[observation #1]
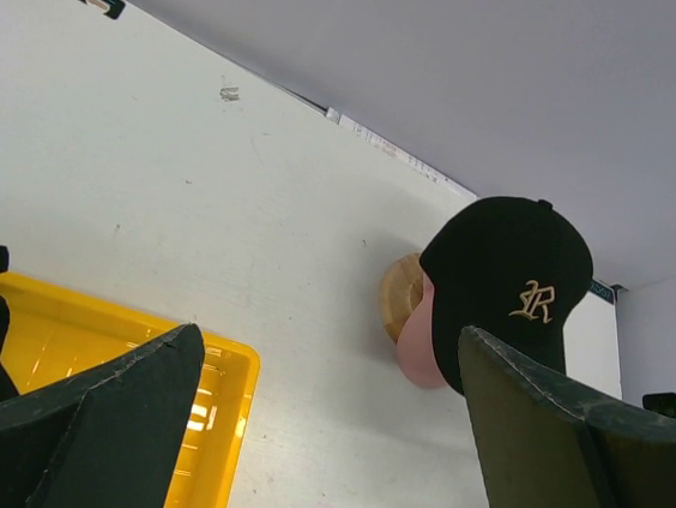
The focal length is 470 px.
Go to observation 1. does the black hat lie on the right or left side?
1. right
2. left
1.

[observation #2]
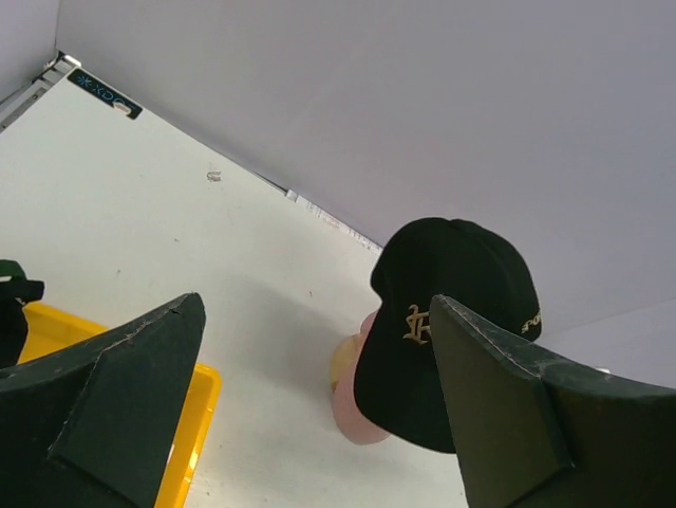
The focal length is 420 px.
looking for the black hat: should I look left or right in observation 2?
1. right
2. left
1.

